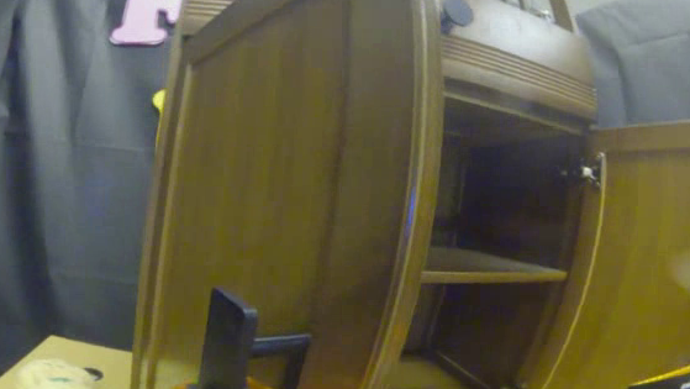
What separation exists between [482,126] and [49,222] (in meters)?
1.097

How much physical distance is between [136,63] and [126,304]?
824 millimetres

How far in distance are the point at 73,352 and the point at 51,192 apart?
52.3 centimetres

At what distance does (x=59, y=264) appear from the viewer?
882mm

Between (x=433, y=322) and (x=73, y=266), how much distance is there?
987 mm

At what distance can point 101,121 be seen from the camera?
3.103 feet

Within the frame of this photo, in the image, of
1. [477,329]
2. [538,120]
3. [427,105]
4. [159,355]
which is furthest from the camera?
[477,329]

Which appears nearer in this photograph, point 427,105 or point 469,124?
point 427,105

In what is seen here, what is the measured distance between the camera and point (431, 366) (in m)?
0.791

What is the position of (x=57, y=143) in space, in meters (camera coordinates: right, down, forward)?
(-0.799, -0.166, 0.887)

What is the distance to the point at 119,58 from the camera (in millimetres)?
968

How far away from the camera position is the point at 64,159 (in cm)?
89.6

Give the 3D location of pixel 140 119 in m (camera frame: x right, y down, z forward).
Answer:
(-0.573, -0.249, 0.993)

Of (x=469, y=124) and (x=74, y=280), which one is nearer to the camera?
(x=469, y=124)

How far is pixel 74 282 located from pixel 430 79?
1.145 metres

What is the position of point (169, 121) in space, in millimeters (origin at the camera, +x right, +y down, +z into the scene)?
(-169, -83, 354)

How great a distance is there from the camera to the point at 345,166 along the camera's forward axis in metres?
0.151

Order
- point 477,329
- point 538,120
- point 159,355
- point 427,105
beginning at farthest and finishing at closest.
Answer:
point 477,329
point 538,120
point 159,355
point 427,105

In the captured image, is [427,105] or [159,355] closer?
[427,105]

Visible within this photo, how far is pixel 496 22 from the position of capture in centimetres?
47.7

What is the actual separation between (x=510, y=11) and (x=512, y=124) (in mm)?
186

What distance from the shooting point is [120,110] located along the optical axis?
969mm

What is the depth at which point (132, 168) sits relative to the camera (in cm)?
98.1
